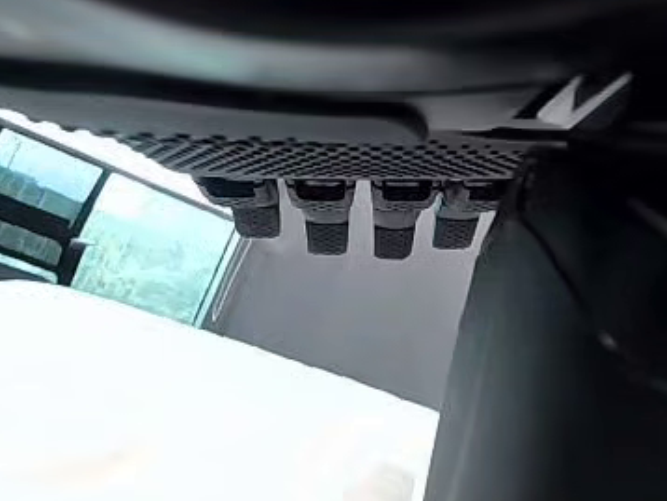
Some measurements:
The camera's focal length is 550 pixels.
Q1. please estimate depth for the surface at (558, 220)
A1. 0.055 meters

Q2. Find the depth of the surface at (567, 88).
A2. 0.053 meters

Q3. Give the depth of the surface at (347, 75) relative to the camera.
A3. 0.055 meters

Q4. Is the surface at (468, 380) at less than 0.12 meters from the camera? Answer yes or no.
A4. yes

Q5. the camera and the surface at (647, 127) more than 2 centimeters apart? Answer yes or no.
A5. yes

